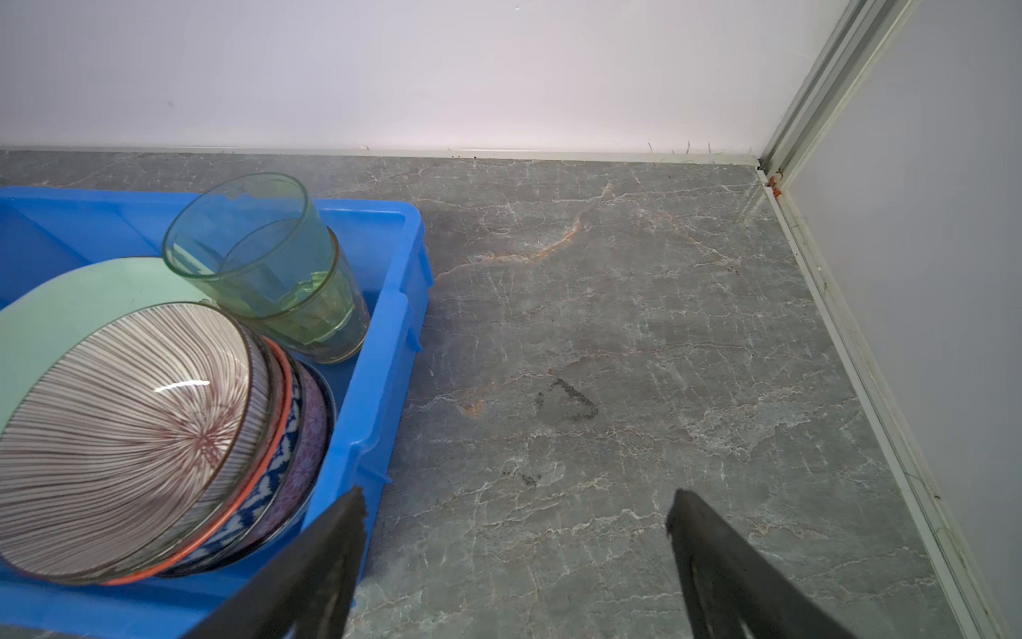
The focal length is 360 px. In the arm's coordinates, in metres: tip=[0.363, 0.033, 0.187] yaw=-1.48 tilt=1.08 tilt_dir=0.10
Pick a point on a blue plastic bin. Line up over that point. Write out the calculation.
Blue plastic bin: at (112, 227)
Going straight down, the gripper lands at: (522, 550)
Gap right in the image ≈ -0.345 m
Gap up in the image ≈ 0.219 m
Image right, in the arm's axes = (cos(yaw), sin(yaw)) = (cos(-1.48), sin(-1.48)) = (0.091, -0.996)
Image up, in the arm's axes = (-sin(yaw), cos(yaw)) = (0.996, 0.091)
Move = gap right × image right + gap up × image up = -0.345 × (0.091, -0.996) + 0.219 × (0.996, 0.091) = (0.187, 0.364) m
Goal = tip + move = (0.363, 0.033) + (0.187, 0.364) = (0.550, 0.397) m
Length of the move = √(0.187² + 0.364²) = 0.409 m
Lined up already (within 0.02 m)? 0.409 ≥ 0.02, so no
